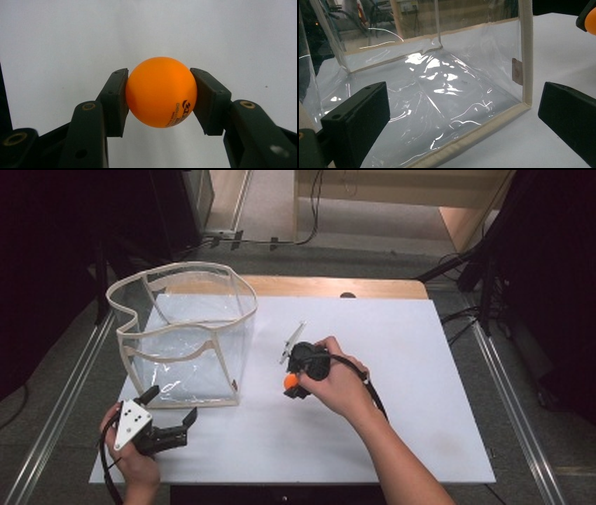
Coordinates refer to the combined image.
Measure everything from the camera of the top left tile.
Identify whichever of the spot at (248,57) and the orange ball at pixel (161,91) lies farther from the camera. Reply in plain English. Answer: The spot at (248,57) lies farther out.
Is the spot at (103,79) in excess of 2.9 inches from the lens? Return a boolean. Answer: true
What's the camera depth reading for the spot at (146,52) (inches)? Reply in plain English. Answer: 6.9 inches, roughly.
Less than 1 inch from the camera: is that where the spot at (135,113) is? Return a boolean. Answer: false
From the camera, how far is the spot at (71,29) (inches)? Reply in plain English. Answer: Its depth is about 7.1 inches.
